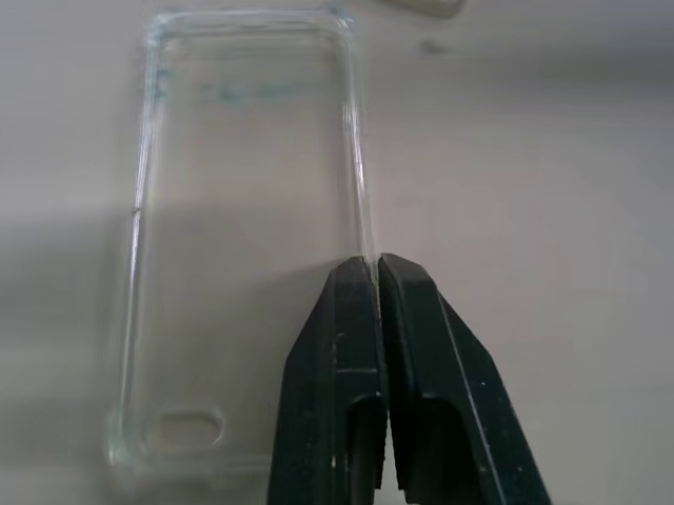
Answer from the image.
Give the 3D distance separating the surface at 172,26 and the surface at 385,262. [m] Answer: About 0.101 metres.
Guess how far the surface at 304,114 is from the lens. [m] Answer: About 0.120 metres.
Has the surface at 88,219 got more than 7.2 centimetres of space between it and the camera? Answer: Yep.
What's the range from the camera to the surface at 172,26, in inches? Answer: About 4.9 inches.
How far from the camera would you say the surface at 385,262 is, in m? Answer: About 0.088 metres.
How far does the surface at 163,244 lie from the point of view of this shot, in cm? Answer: About 10.8 centimetres.
